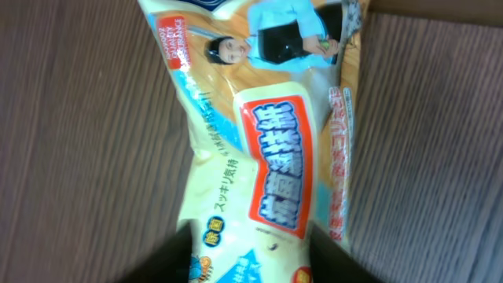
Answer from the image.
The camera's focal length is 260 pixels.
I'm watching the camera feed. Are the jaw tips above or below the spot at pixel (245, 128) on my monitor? Below.
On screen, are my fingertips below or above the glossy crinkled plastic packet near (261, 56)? Below.
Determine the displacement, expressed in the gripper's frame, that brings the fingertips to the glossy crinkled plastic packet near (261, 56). Right by 6 millimeters, up by 56 millimeters, forward by 62 millimeters.
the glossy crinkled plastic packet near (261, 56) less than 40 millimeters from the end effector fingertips No.
